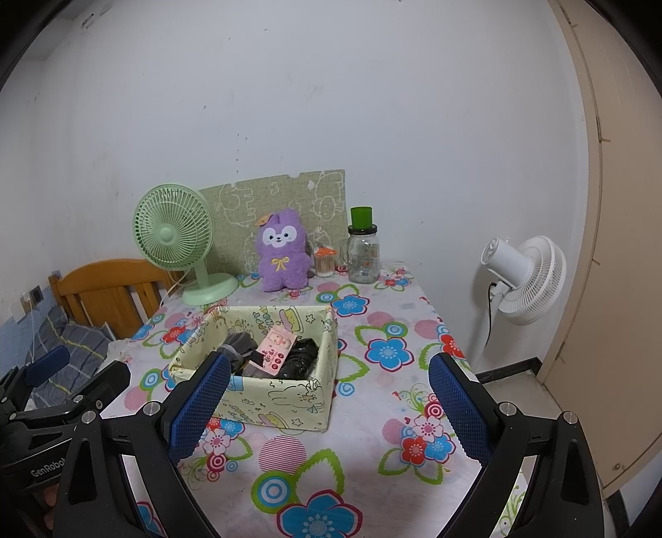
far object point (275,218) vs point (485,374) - point (485,374)
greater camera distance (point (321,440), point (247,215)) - point (247,215)
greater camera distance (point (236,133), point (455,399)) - point (236,133)
